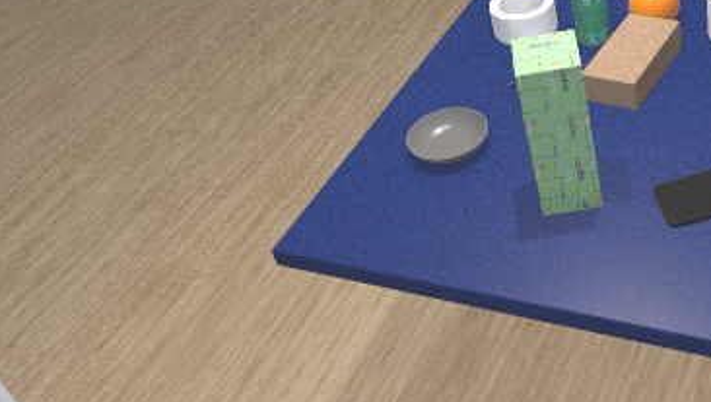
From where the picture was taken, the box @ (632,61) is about 1.33m away.
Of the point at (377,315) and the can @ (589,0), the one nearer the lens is the can @ (589,0).
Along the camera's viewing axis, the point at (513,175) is 1.29m out.
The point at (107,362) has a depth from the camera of 2.24m.
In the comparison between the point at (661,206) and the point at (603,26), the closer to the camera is the point at (661,206).
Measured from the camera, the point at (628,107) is 1.32m away.
